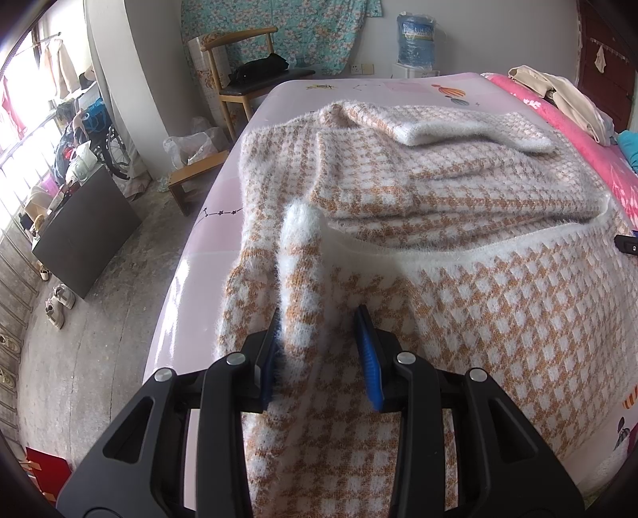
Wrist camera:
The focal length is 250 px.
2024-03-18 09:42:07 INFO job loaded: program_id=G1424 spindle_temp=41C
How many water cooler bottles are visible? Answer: Just one.
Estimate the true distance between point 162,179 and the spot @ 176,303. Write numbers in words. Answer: one hundred fifty-three centimetres
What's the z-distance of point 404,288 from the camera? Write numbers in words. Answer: twelve centimetres
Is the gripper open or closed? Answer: It's open.
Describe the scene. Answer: A black gripper reaches over a fuzzy white and tan checked garment spread on a pale pink surface. Behind it are a wooden chair, a blue water bottle and a floral cloth by the wall. On the left, a bright barred window area has hanging clothes, a bicycle wheel and shoes on a concrete floor.
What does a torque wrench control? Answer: How tightly a fastener is turned.
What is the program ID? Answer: The program ID is G1424.
